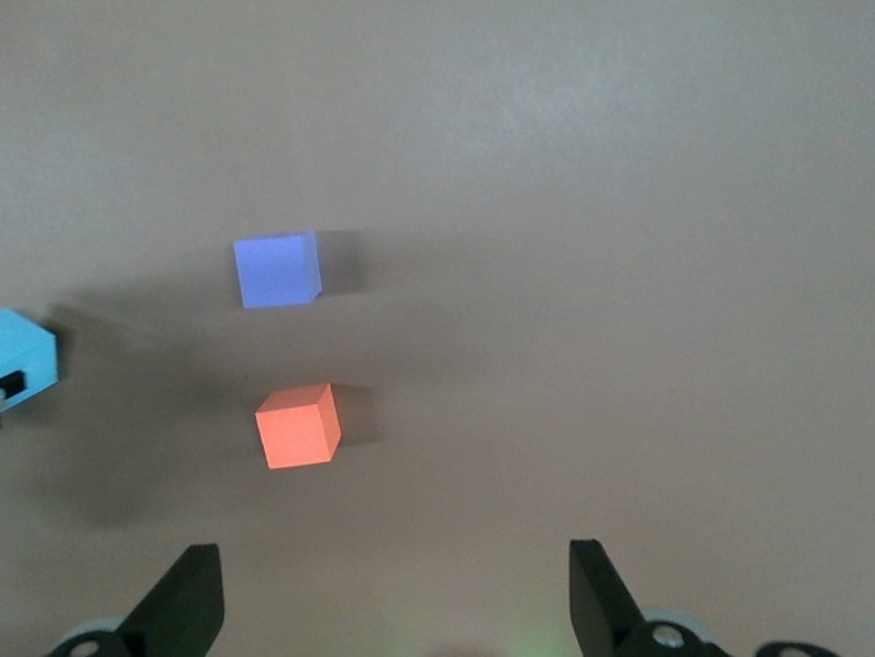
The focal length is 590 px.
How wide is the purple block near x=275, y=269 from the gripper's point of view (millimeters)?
Roughly 72 mm
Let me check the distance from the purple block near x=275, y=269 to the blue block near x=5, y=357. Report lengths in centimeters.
Roughly 25.8 cm
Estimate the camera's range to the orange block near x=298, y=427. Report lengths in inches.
Roughly 22.1 in
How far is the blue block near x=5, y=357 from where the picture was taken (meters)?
Roughly 0.525 m
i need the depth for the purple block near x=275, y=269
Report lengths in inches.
Roughly 20.5 in
